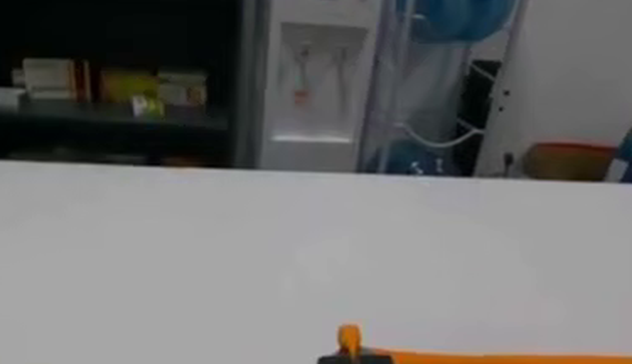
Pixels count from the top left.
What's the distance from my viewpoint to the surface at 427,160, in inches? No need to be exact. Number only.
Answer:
74
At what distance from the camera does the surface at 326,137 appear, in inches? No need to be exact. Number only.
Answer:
65
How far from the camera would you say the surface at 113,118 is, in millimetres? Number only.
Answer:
1581
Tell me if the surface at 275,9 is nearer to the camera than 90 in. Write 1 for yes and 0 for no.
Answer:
1
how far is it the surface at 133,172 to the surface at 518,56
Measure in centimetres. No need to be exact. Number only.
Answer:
184
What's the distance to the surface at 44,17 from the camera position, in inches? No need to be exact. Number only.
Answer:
67
